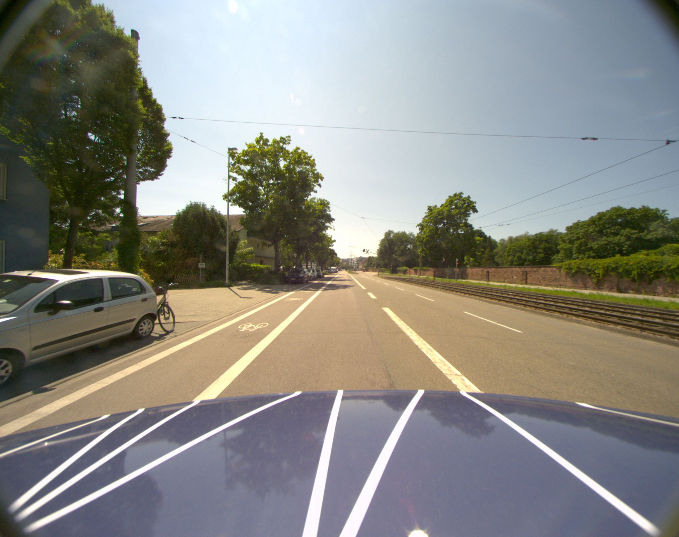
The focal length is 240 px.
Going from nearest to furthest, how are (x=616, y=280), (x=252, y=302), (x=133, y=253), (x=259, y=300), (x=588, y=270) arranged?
(x=133, y=253) < (x=252, y=302) < (x=259, y=300) < (x=616, y=280) < (x=588, y=270)

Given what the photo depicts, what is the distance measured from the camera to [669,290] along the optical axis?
1487 centimetres

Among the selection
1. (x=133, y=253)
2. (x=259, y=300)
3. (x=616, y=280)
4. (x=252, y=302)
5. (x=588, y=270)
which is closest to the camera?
(x=133, y=253)

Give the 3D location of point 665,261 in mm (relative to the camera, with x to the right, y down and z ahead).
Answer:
(21000, -660, 15420)

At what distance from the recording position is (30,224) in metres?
9.18

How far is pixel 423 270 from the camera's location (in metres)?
61.0

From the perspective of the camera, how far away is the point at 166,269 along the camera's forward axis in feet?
60.0

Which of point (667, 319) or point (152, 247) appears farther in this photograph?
point (152, 247)

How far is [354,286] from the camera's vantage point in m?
22.1

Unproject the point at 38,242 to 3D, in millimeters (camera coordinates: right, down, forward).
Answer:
(-11965, -1114, 9451)

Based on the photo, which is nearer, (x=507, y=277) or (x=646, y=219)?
(x=507, y=277)

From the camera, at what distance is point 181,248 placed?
18.5m

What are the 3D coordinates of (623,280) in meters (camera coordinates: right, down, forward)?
(20.24, 0.66, 17.10)

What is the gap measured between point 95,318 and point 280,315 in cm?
508

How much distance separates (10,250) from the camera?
341 inches

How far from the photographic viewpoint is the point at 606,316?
10.6 meters

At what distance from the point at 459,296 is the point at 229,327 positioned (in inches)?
597

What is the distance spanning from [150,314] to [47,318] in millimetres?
1880

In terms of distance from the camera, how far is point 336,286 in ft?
72.0

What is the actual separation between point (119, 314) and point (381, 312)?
7573mm

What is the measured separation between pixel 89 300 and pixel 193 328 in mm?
2845

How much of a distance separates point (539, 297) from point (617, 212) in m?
64.1

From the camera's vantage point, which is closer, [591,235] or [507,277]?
[507,277]
